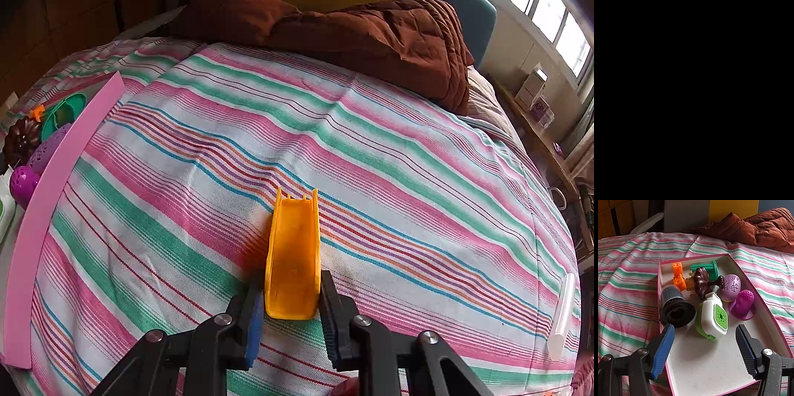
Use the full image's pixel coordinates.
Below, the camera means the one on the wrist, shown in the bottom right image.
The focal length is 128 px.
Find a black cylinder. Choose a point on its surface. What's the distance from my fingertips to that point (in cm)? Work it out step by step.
Where the fingertips would meet: at (704, 326), depth ≈ 13.1 cm
Black cylinder: at (675, 307), depth ≈ 18.7 cm
Ahead = object depth − fingertip depth = 18.7 − 13.1 = 5.6 cm
Right of the fingertips ≈ -4.3 cm
Down from the fingertips ≈ -1.2 cm
Distance = √(ahead² + right² + down²) = √(5.6² + (-4.3)² + (-1.2)²) = 7.2 cm
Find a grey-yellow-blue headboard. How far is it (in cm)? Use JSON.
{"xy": [726, 200], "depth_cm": 75.7}
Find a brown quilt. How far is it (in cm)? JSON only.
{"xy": [765, 231], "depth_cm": 43.2}
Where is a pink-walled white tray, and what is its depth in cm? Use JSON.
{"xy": [763, 306], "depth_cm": 22.4}
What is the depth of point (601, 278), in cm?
30.6
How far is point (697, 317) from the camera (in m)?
0.193
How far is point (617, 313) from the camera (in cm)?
23.1
